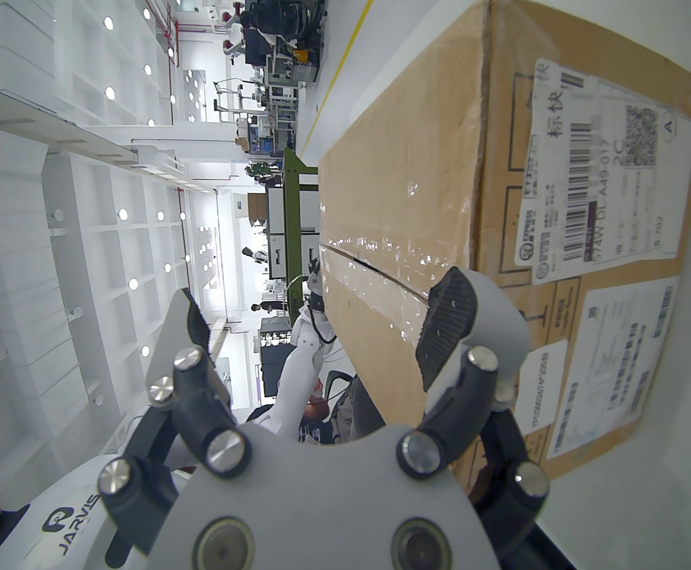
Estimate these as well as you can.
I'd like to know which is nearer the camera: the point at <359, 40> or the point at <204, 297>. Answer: the point at <359, 40>
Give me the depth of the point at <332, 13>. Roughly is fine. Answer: 9 feet
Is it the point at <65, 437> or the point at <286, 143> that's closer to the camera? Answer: the point at <65, 437>
